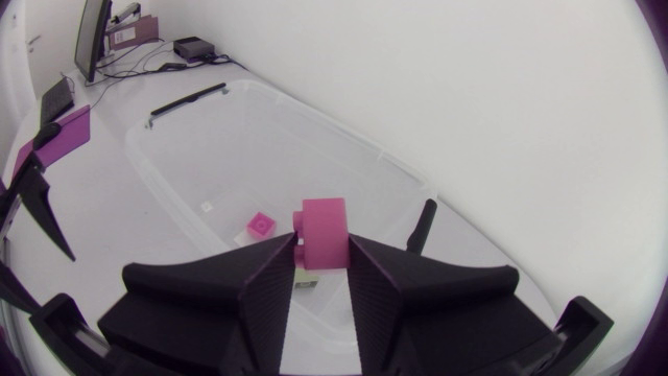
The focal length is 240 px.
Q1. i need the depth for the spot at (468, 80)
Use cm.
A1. 35 centimetres

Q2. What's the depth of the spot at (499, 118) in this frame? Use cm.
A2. 34 centimetres

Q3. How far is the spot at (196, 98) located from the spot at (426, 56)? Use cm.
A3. 39 centimetres

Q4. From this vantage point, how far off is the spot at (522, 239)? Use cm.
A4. 38 centimetres

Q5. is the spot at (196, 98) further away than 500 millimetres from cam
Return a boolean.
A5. false

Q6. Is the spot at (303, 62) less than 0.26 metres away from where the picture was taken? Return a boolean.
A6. false

